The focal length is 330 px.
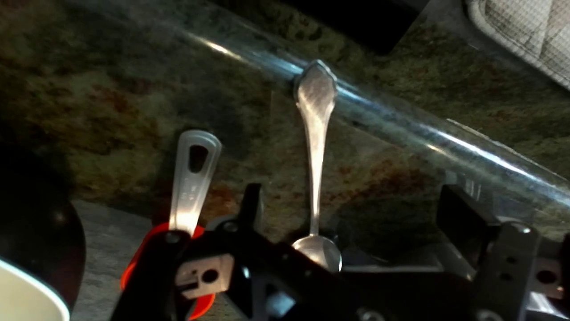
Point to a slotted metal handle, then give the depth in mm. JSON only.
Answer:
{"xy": [190, 192], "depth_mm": 163}

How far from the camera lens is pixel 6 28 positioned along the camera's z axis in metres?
0.13

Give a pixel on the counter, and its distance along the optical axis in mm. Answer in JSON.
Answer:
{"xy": [115, 121], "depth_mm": 156}

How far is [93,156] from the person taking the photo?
0.17 metres

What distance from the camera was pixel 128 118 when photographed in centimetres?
15.5

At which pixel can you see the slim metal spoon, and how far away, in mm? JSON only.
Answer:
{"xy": [315, 161], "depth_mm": 165}

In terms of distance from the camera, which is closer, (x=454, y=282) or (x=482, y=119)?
(x=454, y=282)

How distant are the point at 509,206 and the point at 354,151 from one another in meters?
0.10

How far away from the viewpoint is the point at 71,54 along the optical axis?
0.439 ft

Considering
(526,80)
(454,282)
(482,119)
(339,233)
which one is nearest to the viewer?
(454,282)

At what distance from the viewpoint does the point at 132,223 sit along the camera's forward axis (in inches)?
8.32

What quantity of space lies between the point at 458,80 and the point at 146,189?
30.2cm

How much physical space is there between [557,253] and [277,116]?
11.7 cm

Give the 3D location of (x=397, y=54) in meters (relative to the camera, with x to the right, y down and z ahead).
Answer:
(0.103, -0.101, 0.306)

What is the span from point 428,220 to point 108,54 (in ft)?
0.63

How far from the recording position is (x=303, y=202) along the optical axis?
19.3cm

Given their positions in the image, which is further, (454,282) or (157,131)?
(157,131)

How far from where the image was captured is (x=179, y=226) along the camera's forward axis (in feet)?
0.56

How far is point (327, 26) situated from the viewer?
29.0 cm

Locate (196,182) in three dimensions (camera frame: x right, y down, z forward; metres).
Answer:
(-0.045, 0.010, 0.162)
